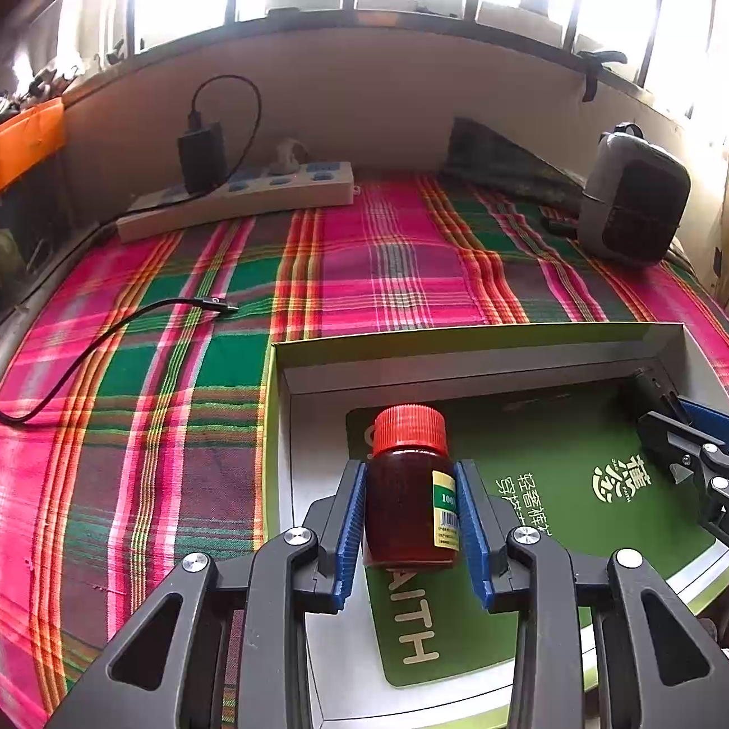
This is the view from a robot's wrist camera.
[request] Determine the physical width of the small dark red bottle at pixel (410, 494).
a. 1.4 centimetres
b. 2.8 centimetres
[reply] b
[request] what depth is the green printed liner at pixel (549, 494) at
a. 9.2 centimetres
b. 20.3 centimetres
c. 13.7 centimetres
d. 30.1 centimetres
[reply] c
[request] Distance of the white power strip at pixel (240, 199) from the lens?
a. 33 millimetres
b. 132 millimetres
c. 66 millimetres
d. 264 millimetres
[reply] d
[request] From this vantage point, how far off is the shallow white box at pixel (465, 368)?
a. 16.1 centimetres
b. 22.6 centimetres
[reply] a
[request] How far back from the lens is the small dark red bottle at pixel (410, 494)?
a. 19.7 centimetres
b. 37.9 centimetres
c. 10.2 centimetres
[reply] c
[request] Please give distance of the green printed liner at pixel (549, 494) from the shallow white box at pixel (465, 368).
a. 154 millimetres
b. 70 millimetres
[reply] b
